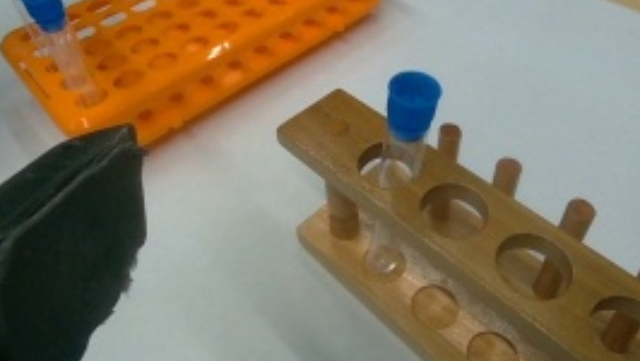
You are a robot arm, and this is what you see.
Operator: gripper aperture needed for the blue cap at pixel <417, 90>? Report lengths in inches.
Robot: Around 0.6 inches
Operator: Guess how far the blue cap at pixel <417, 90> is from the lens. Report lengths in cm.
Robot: Around 16.4 centimeters
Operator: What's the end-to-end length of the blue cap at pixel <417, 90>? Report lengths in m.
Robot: Around 0.020 meters
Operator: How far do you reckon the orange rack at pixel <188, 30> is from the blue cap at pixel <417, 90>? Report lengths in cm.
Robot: Around 22.0 centimeters
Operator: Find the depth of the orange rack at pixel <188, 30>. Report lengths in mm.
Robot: Around 339 millimeters
